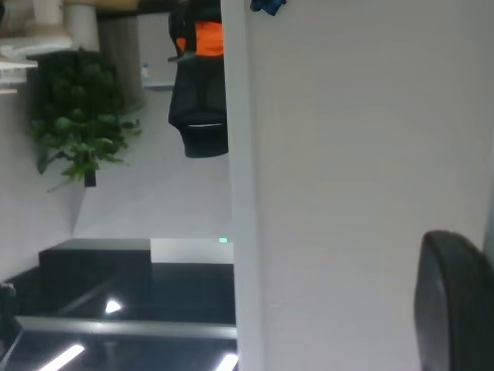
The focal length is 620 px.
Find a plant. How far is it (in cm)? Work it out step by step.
Pixel: (80, 125)
Edge pixels: (27, 126), (124, 103)
Size in pixels = √((124 − 27)² + (126 − 103)²) = 100 px
Real size ≈ 79.2 cm
Depth = focal length × real size ÷ size in pixels = 620 × 79.2 ÷ 100 = 491.0 cm
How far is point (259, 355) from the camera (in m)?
1.739
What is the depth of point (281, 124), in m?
1.626
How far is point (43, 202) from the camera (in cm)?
510.4
